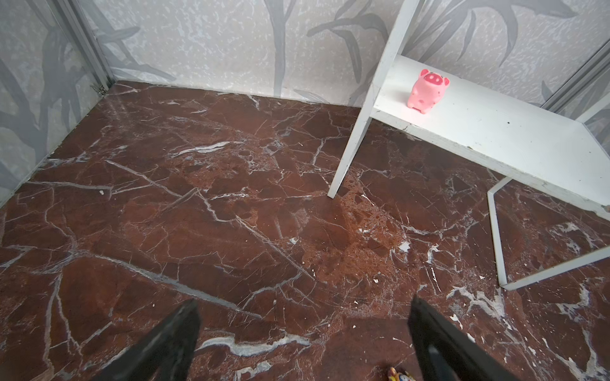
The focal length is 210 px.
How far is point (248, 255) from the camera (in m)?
0.285
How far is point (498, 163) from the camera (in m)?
0.217
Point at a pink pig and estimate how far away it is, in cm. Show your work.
Location: (430, 85)
Endpoints: (413, 85), (440, 99)
Span in pixels = √((440 − 413)² + (99 − 85)²) = 30 px
Actual span ≈ 3.1 cm
Depth = focal length × actual span ÷ span in pixels = 210 × 3.1 ÷ 30 = 21.7 cm
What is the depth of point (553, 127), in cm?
28.9
